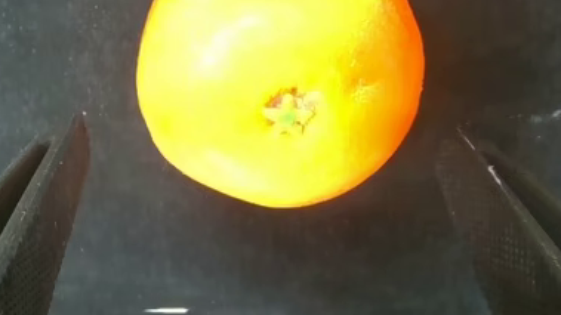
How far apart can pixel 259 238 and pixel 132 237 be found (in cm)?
5.2

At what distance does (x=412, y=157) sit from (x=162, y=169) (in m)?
0.09

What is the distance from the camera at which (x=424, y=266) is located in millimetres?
210

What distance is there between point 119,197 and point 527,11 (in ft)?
0.50

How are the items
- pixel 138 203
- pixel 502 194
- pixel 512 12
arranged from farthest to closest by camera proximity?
1. pixel 138 203
2. pixel 512 12
3. pixel 502 194

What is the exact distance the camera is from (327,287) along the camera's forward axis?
0.21 metres

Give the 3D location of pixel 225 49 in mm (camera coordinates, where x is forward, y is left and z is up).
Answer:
(104, 12, 24)

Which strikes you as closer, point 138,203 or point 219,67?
point 219,67

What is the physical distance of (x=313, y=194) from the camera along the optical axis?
4.90 inches

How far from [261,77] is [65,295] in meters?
0.15

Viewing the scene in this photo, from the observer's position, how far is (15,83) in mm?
152

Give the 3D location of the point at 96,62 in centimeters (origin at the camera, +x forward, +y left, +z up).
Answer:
(15.2, 6.0, 3.1)

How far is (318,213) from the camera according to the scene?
0.629 feet

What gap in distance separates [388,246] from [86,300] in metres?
0.13

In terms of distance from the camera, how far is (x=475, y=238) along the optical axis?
11.4cm

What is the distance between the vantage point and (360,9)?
10.7cm

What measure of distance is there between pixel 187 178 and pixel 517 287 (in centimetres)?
11.5

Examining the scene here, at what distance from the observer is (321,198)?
0.13m

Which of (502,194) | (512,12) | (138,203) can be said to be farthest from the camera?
(138,203)

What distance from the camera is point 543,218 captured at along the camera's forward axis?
0.10 metres

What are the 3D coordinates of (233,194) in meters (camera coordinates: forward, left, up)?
(0.126, 0.013, -0.010)

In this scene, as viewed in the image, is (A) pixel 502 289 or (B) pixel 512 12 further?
(B) pixel 512 12
